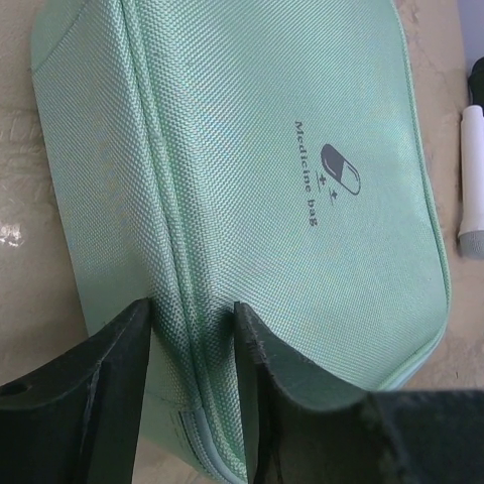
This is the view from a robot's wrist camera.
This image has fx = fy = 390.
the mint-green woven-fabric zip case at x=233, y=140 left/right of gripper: right
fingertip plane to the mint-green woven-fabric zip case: 0.055 m
